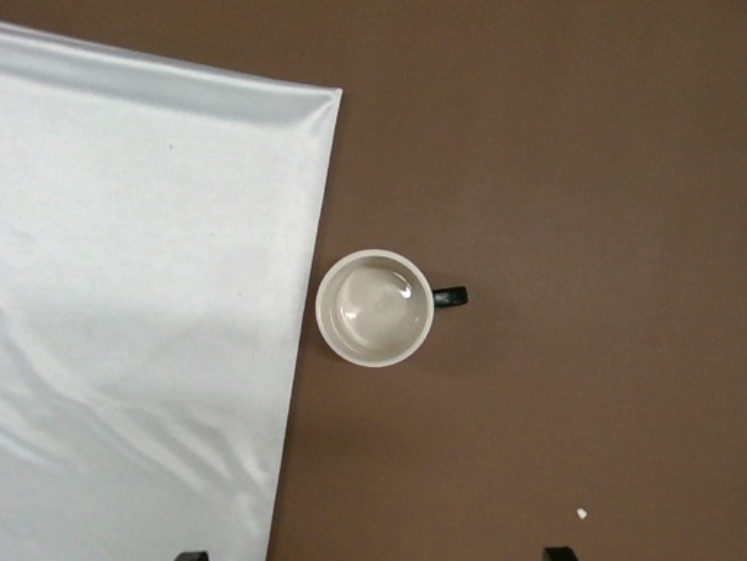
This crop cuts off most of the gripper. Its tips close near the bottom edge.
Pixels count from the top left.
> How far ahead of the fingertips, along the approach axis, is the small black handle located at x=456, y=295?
32.2 cm
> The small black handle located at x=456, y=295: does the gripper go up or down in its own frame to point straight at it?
up
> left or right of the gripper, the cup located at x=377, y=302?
left
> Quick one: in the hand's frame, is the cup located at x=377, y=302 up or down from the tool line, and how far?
up: 6.3 cm
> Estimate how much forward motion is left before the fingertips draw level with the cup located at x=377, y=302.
38.9 cm
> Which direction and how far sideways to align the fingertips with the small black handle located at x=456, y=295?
right: 4.8 cm
